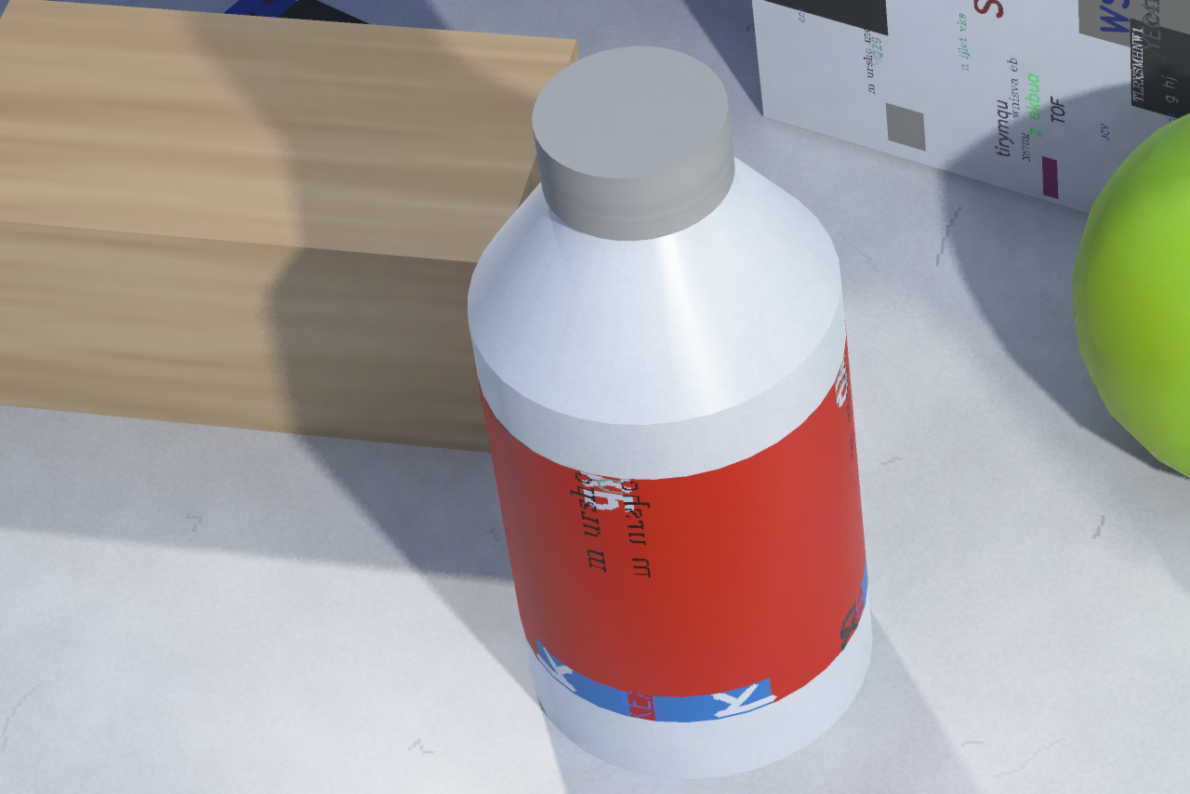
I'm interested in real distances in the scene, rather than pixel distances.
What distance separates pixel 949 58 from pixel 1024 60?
0.02m

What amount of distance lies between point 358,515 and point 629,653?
0.09 meters

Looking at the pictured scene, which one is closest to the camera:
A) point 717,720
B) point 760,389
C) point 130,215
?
point 760,389

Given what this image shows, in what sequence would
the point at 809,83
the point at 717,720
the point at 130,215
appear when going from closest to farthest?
the point at 717,720 < the point at 130,215 < the point at 809,83

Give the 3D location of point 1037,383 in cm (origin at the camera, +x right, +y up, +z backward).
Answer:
(8.0, 0.2, -76.0)

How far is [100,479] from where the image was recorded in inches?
30.24

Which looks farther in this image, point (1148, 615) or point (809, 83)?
point (809, 83)

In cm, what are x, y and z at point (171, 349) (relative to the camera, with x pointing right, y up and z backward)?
(-7.7, 0.9, -76.2)

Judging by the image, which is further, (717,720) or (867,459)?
(867,459)

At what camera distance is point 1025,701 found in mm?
708

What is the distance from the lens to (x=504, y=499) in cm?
68.3

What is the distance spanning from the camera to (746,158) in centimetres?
81.1

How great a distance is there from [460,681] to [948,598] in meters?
0.09

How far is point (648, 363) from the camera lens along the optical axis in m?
0.64

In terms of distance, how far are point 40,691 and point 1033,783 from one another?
0.17 meters

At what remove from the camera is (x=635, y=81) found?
64.1cm

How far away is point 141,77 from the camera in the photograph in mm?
771

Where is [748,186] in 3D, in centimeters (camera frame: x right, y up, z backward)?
(2.4, 3.3, -65.0)

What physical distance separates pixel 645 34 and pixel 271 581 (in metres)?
0.16

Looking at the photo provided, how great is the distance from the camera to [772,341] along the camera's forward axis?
0.65 meters

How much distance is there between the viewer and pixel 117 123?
76.3cm

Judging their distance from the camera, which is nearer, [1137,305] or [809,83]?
[1137,305]

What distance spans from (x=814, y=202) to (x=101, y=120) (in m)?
0.14
